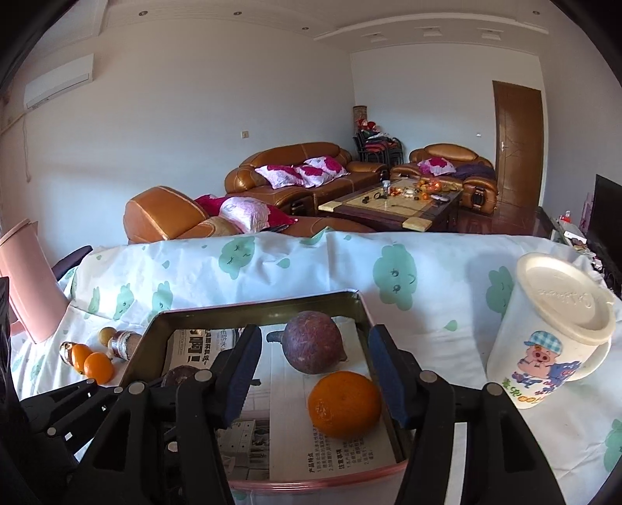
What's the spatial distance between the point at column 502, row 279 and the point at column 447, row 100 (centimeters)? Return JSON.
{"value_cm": 422.7}
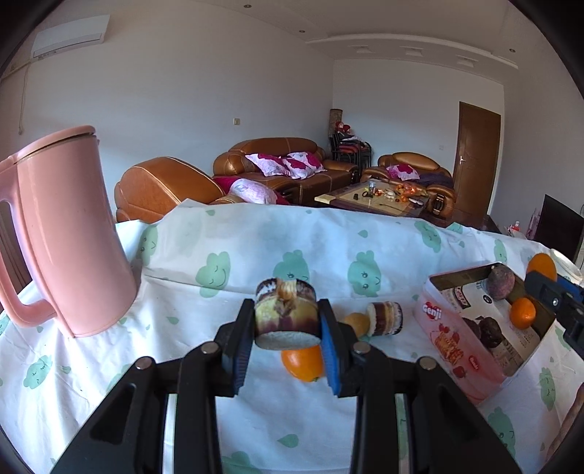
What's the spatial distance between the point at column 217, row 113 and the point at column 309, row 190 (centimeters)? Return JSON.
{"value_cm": 143.0}
